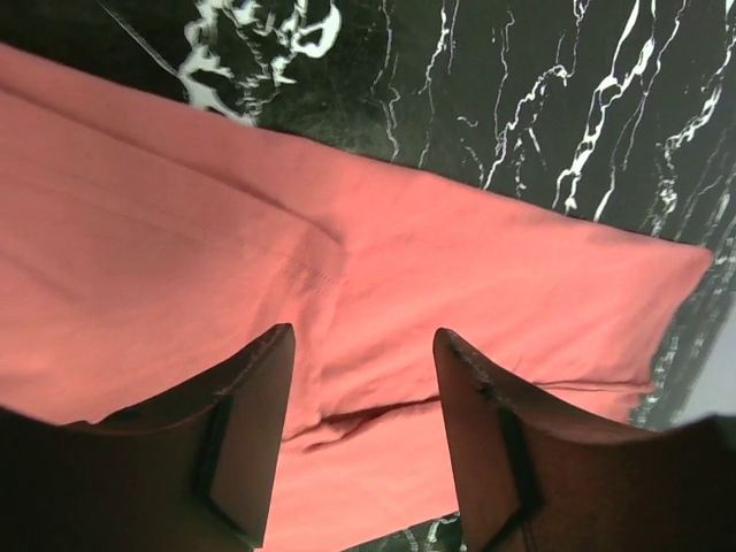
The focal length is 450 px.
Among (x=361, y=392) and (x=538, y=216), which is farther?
(x=538, y=216)

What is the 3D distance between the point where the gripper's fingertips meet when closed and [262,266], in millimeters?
58

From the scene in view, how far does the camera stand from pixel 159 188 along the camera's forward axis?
6.14 inches

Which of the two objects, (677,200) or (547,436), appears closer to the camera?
(547,436)

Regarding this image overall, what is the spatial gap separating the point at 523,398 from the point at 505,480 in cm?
1.8

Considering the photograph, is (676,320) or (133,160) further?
(676,320)

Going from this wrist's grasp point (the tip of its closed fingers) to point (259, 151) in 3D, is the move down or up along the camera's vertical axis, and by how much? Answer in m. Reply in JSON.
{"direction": "up", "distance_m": 0.067}

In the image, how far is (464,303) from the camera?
0.845ft

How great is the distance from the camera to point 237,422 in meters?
0.088

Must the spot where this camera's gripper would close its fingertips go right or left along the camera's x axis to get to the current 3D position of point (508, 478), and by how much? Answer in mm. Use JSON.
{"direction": "right", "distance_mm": 25}

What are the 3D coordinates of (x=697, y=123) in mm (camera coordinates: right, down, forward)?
(242, -116, 328)

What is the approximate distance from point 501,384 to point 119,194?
0.447 feet

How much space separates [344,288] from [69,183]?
0.113 metres

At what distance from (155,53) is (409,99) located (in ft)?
0.333

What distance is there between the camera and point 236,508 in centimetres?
8.9

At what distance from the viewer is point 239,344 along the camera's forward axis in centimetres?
19.1

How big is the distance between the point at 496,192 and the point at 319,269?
11.3 cm

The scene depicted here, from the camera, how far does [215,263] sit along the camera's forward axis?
0.172m

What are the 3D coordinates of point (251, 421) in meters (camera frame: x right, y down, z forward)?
(-0.026, 0.031, 0.098)

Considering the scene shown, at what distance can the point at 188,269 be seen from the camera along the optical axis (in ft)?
0.557

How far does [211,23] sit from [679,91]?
0.305 metres

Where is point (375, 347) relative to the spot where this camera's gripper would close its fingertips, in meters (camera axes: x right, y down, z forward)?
(0.005, 0.016, 0.085)

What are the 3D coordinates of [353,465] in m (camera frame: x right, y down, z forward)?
(-0.009, 0.108, 0.262)

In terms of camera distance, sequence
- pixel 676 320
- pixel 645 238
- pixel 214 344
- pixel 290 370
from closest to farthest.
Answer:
pixel 290 370 < pixel 214 344 < pixel 645 238 < pixel 676 320

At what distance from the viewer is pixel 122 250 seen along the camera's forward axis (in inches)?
6.24

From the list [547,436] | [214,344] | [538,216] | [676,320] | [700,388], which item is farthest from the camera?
[700,388]

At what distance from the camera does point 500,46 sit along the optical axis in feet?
0.687
